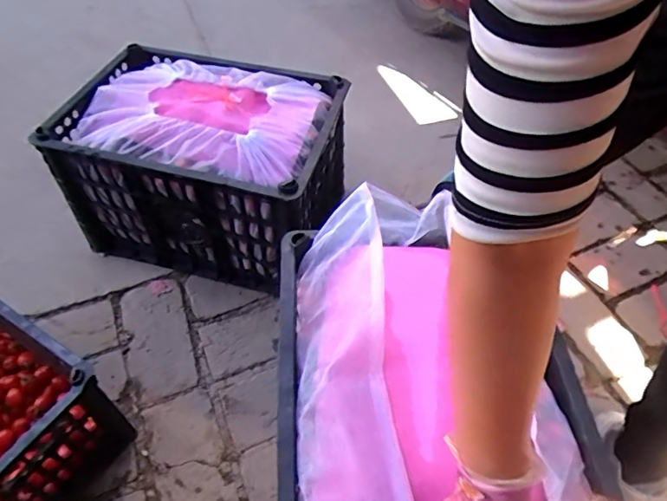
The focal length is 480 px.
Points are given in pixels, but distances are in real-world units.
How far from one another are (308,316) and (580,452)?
33.5 cm

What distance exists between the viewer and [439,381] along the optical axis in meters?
0.55

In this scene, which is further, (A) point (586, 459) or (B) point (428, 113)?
(B) point (428, 113)

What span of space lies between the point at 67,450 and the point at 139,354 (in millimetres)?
215

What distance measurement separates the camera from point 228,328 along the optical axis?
35.51 inches

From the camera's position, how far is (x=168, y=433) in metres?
0.78

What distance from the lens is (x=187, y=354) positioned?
0.87 meters

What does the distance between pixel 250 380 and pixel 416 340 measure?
37.5 centimetres

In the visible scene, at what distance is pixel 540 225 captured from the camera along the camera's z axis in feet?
0.95

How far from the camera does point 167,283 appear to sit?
0.95 meters

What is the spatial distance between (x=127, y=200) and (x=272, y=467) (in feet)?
1.69

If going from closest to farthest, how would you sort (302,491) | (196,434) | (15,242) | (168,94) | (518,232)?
(518,232) < (302,491) < (196,434) < (168,94) < (15,242)

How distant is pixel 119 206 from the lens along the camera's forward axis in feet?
2.89

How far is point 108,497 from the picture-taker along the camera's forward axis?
0.72m

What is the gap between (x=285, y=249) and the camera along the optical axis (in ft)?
2.17

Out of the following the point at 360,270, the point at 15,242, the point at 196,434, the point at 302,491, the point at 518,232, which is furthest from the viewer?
the point at 15,242

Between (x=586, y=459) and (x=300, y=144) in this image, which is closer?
(x=586, y=459)

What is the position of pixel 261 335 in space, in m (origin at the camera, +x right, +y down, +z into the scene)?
(-0.134, 0.156, 0.895)

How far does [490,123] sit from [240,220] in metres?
0.59

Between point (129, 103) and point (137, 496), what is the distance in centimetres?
63.9

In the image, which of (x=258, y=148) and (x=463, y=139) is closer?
(x=463, y=139)

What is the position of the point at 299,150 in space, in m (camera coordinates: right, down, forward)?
(-0.057, -0.167, 0.810)

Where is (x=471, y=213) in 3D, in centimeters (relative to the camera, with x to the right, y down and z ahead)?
(8.7, -2.3, 30.6)
